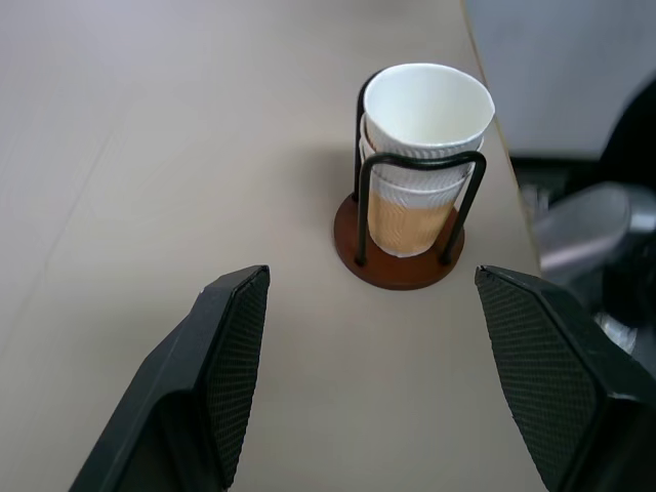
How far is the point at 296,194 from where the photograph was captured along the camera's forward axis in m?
0.361

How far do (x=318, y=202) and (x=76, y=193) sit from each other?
9.09 inches

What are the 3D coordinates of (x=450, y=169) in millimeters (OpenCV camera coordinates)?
(69, -46, 229)

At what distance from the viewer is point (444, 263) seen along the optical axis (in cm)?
30.9

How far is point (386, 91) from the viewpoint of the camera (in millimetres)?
248

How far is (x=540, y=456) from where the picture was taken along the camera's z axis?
0.075 m

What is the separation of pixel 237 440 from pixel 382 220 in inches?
8.69

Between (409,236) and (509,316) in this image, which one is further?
(409,236)

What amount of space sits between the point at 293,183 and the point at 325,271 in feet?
0.306

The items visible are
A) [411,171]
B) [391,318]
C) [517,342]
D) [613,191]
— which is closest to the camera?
[517,342]

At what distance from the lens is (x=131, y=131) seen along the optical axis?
41.9 cm

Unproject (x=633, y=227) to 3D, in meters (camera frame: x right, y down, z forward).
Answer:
(0.328, -0.025, 0.430)

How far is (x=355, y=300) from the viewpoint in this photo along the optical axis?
1.011 feet

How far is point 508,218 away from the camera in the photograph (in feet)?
1.106

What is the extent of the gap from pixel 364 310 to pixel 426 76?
16.6 cm

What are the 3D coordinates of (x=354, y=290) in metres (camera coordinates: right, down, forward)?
(0.019, 0.031, 0.313)

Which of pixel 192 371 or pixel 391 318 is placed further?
pixel 391 318

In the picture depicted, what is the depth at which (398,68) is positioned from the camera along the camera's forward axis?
24.6 centimetres

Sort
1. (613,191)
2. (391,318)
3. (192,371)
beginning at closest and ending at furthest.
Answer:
1. (192,371)
2. (391,318)
3. (613,191)

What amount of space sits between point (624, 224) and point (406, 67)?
1.120ft

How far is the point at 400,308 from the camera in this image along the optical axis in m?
0.304

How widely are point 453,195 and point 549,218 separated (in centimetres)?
33.5

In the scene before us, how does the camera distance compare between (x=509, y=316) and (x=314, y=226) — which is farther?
(x=314, y=226)
